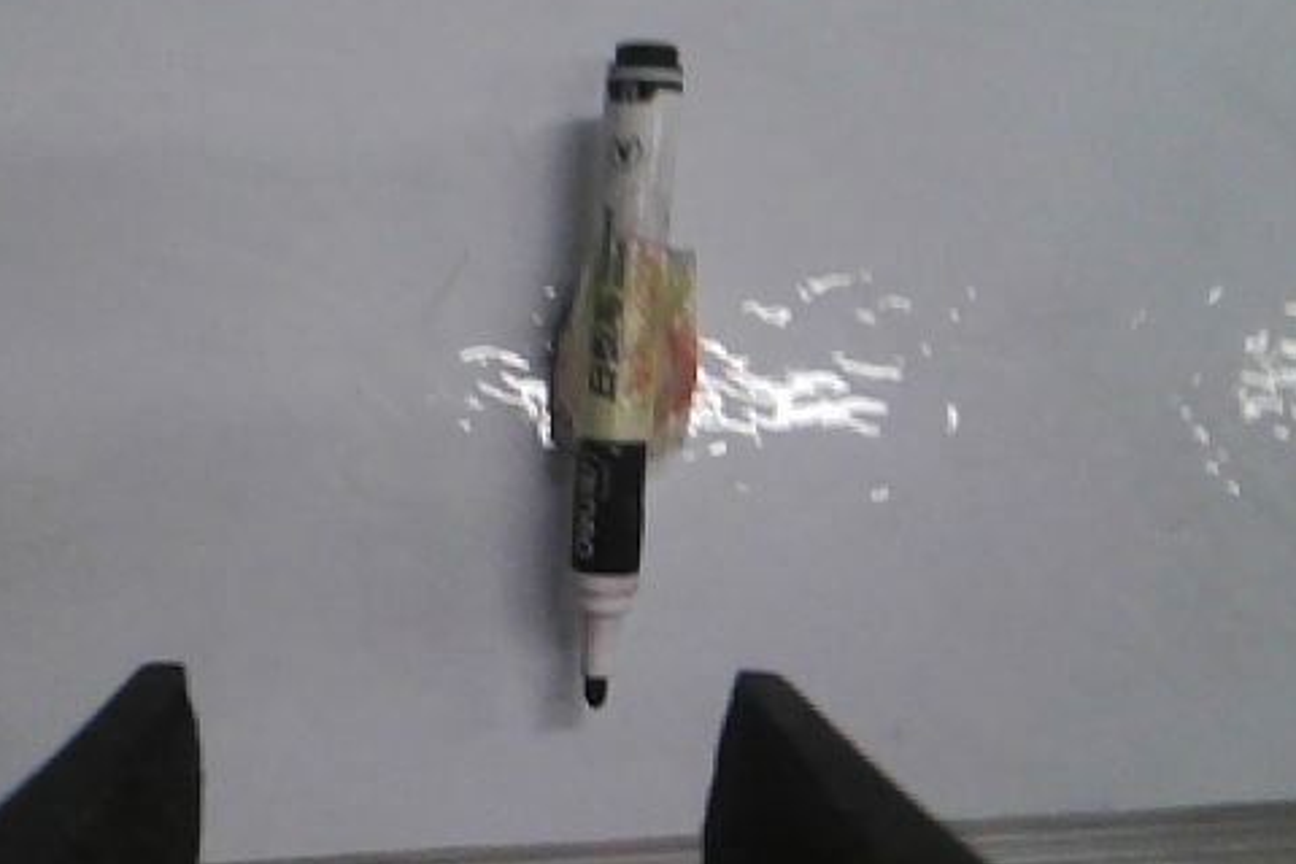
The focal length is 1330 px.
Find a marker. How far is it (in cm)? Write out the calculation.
Pixel: (641, 106)
Opposite edges: (588, 700), (646, 41)
Apparent size = sqrt((646 - 588)**2 + (700 - 41)**2) = 662 px
Real size ~ 13.3 cm
Depth = focal length * real size / apparent size = 1330 * 13.3 / 662 = 26.7 cm
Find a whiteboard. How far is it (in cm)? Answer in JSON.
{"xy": [95, 166], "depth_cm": 27.9}
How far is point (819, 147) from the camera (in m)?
0.288
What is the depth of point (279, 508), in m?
0.285
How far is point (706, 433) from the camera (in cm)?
28.9
